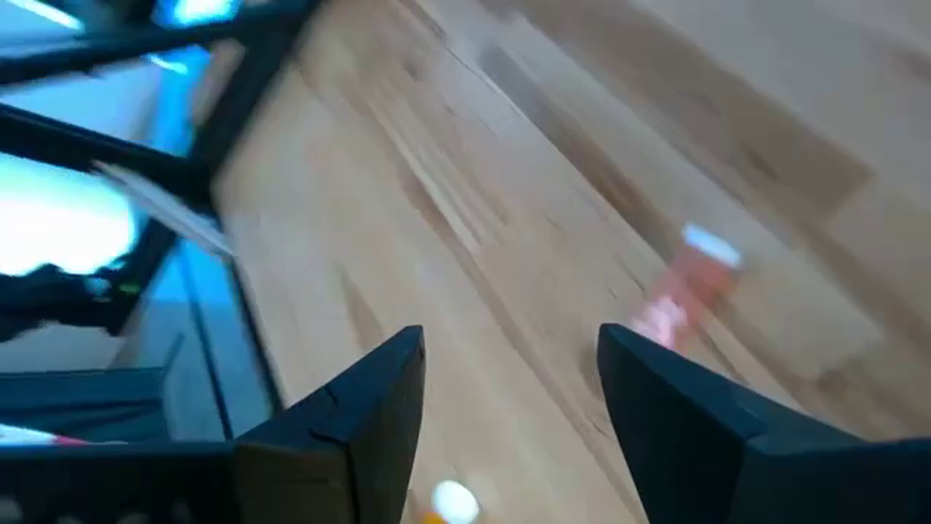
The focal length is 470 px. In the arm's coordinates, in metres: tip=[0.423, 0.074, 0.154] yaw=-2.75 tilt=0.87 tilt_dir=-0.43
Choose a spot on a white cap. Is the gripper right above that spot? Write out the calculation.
White cap: at (454, 499)
Going straight down, the gripper lands at: (696, 360)
Error right in the picture: about -0.145 m
Error up in the picture: about -0.082 m
Picture right, in the arm's axes = (cos(yaw), sin(yaw)) = (cos(-2.75), sin(-2.75)) = (-0.924, -0.382)
Picture up, in the arm's axes = (-sin(yaw), cos(yaw)) = (0.382, -0.924)
Move = error right * picture right + error up * picture up = -0.145 * (-0.924, -0.382) + (-0.082) * (0.382, -0.924) = (0.103, 0.131) m
Goal = tip + move = (0.423, 0.074) + (0.103, 0.131) = (0.526, 0.205) m
Distance to move = sqrt(0.103^2 + 0.131^2) = 0.167 m
Lined up (within 0.02 m)? 0.167 >= 0.02, so no
